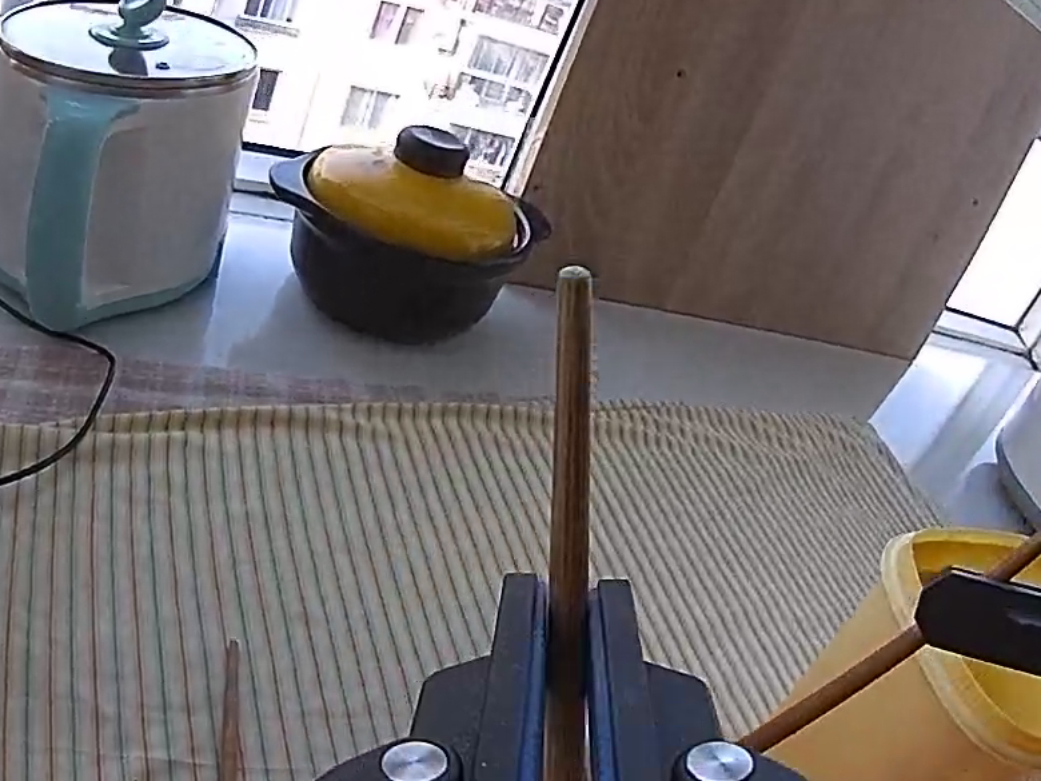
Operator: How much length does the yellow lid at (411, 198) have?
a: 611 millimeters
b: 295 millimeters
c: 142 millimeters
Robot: c
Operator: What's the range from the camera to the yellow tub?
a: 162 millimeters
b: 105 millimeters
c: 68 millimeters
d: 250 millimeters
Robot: d
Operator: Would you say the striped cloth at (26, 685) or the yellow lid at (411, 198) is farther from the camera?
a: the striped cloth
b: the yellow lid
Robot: b
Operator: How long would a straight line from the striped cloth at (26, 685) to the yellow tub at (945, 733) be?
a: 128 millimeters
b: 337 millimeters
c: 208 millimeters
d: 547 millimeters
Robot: b
